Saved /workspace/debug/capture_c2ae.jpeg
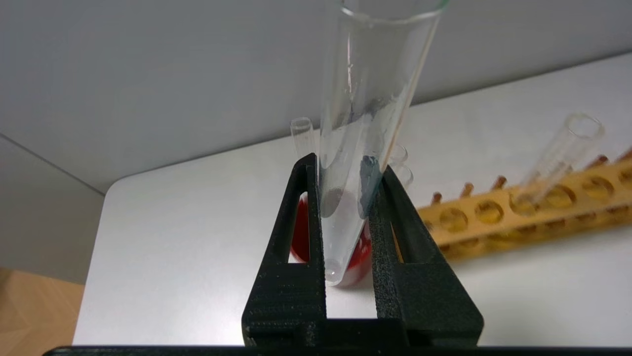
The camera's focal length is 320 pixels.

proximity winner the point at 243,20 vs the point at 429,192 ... The point at 243,20
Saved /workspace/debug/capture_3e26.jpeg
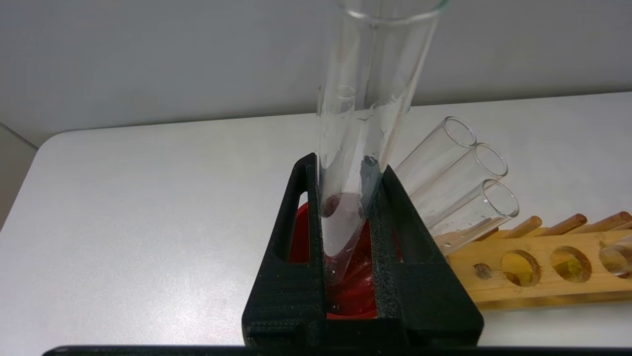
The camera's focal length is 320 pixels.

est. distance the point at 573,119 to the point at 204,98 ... 0.40 m
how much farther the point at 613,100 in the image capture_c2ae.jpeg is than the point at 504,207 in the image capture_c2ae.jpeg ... 0.12 m
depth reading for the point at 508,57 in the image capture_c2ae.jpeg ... 0.40 m
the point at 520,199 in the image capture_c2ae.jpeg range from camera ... 0.26 m
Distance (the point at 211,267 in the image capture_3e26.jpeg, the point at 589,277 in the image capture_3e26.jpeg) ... 0.28 m
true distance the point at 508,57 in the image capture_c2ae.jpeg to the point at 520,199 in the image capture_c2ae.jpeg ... 0.23 m
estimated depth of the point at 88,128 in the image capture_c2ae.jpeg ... 0.40 m
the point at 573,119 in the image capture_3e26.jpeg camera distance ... 0.34 m
